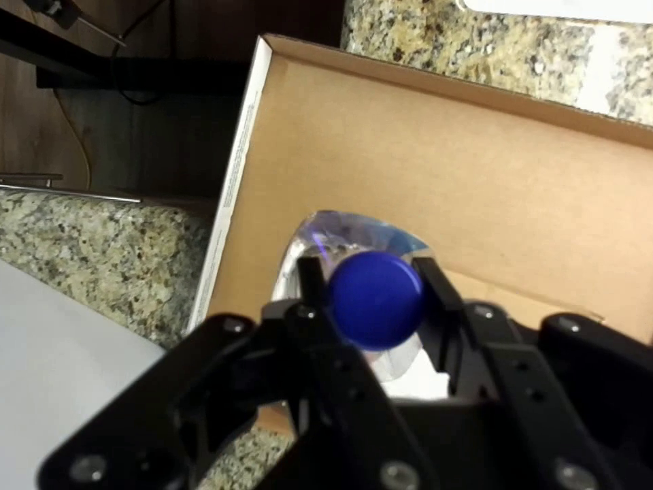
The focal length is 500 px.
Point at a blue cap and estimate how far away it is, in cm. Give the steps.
Pixel: (375, 283)
Endpoints: (375, 251), (375, 350)
Size in the image = 350 - 251 = 99 px
True size ≈ 3.0 cm
Depth = focal length · true size / size in the image = 500 · 3.0 / 99 = 15.2 cm
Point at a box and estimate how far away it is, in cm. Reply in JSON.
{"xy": [550, 194], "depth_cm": 42.8}
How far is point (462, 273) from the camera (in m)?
0.444
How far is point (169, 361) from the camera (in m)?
0.106
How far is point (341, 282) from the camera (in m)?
0.149
